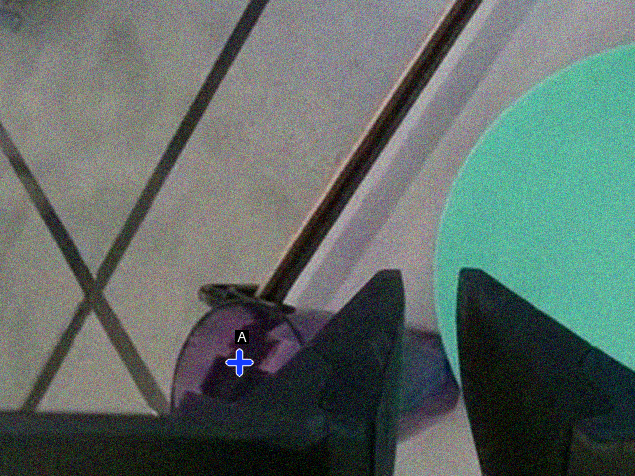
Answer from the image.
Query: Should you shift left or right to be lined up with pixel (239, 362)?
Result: Left
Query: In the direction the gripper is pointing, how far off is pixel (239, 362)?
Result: Around 15 centimeters
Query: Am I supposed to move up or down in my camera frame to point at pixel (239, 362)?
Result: Down
